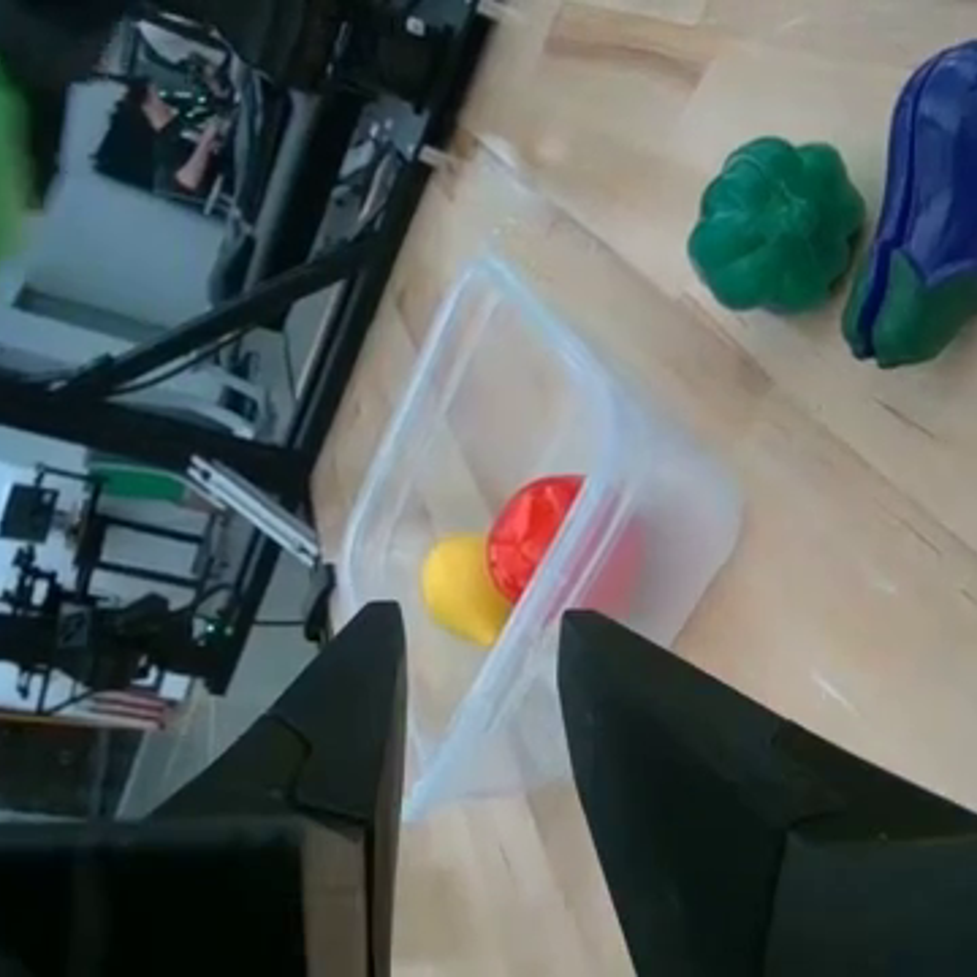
Input: Which side edge, left or right, would the purple eggplant leave the frame through if it took the shortest horizontal path out?
Output: Right
Input: If the photo were flipped vertically, which side would the purple eggplant be on, left or right?
Output: Right
